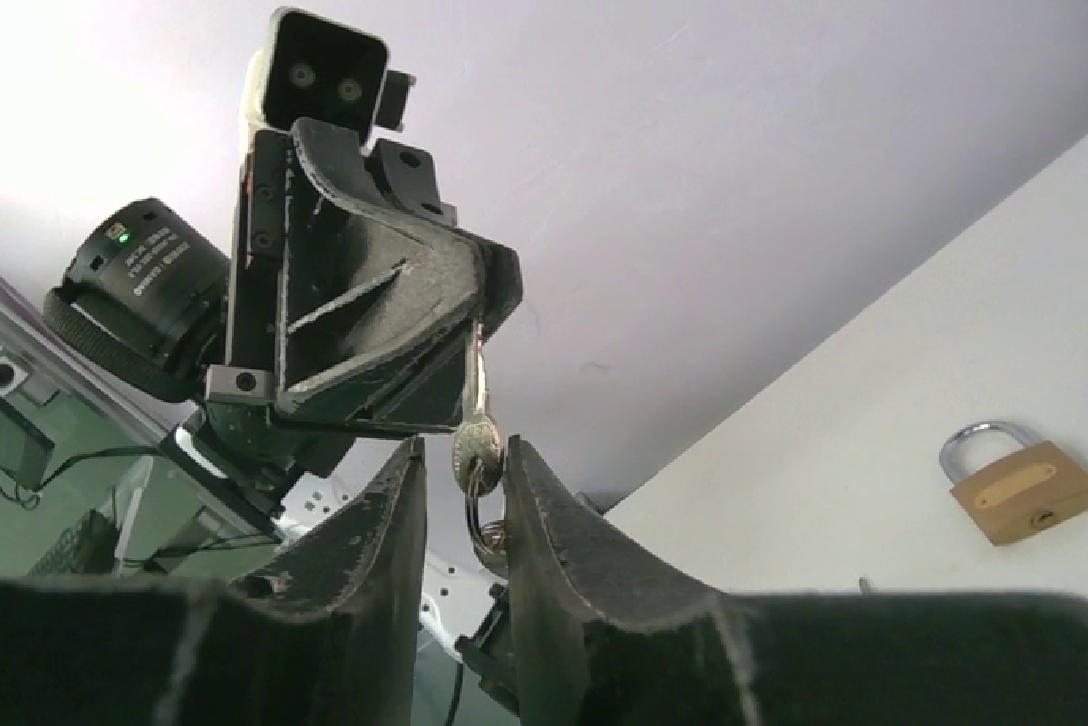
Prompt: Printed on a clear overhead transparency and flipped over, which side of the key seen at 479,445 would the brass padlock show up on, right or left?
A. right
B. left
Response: B.

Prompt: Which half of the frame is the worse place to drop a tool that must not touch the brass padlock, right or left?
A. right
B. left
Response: A.

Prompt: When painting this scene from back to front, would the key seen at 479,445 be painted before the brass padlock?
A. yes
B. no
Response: B.

